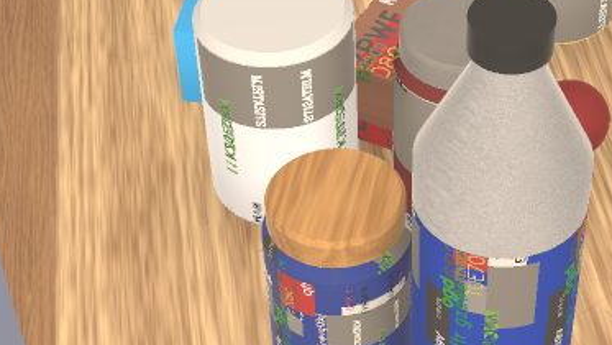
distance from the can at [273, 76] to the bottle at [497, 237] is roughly 16.4 cm
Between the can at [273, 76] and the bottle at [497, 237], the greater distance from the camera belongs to the can.
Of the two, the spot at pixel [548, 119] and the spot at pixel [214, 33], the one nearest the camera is the spot at pixel [548, 119].
